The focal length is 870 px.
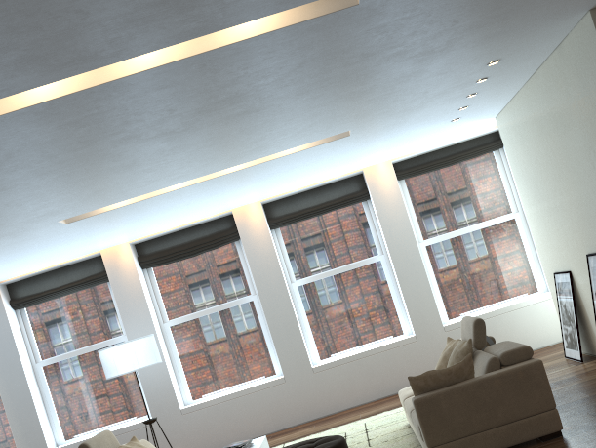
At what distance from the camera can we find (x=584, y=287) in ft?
29.2

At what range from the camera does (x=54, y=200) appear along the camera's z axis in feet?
24.9

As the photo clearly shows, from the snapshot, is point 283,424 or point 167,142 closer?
point 167,142

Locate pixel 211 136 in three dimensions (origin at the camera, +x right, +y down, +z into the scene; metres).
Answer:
(-0.69, -0.69, 6.99)

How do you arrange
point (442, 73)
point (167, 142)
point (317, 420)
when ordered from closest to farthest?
point (167, 142), point (442, 73), point (317, 420)

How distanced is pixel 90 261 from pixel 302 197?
9.97ft

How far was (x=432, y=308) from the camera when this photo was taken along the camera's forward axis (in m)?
11.5

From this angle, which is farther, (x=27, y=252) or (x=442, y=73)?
(x=27, y=252)

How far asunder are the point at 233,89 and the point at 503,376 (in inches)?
111

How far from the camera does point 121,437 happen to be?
453 inches

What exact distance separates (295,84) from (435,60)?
1.25 m

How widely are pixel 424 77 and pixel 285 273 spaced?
520 cm

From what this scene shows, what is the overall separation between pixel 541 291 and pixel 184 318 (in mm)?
4931

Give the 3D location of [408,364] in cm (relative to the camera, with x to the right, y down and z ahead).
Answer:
(147, 188, 1141)

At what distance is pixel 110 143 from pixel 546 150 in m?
4.67

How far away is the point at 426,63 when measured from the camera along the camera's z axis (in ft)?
22.3

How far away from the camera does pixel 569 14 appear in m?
6.59

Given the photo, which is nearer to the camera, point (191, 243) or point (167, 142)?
point (167, 142)

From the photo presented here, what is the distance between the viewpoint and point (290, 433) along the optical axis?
10858mm

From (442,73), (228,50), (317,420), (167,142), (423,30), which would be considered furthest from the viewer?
(317,420)

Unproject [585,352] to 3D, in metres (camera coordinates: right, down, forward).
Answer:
(3.28, 1.46, 9.63)

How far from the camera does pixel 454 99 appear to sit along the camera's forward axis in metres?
8.58

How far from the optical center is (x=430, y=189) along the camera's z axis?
11959 mm
